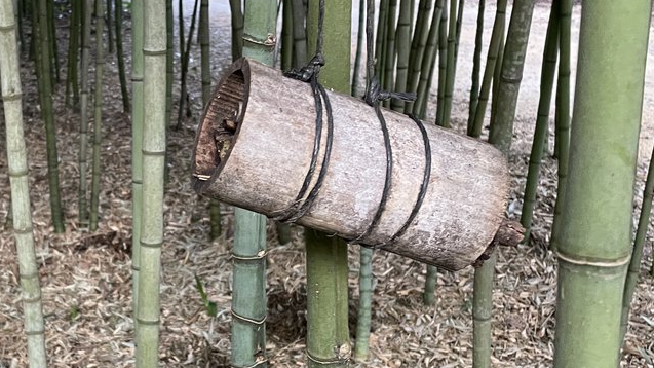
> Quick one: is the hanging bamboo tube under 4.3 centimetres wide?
no
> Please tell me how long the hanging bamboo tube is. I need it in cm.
23.8 centimetres
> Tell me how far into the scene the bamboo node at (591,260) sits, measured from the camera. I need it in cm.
68.1 centimetres
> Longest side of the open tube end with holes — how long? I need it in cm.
10.4 centimetres
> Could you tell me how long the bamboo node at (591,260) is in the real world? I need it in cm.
4.5 centimetres
